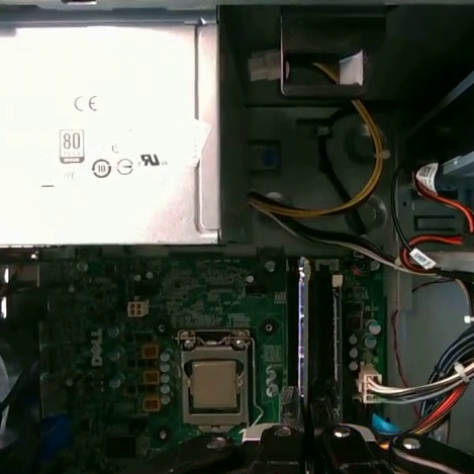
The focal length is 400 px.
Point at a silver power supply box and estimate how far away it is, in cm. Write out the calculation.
Pixel: (80, 132)
Edges: (87, 26), (89, 243)
Apparent span = √((89 − 87)² + (243 − 26)²) = 217 px
Real span ≈ 7.5 cm
Depth = focal length × real span / apparent span = 400 × 7.5 / 217 = 13.8 cm
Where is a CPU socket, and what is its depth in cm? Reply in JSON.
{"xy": [211, 384], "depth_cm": 27.3}
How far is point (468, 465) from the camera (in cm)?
9.1
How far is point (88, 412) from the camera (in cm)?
28.0
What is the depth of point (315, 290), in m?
0.267
